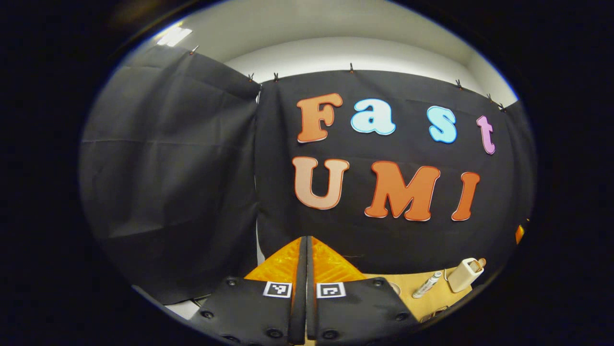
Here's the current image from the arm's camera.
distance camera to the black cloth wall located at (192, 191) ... 0.586 meters
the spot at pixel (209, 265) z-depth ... 0.612 meters
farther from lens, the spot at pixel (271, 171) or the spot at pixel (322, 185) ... The spot at pixel (271, 171)
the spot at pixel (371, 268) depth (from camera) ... 0.673 meters
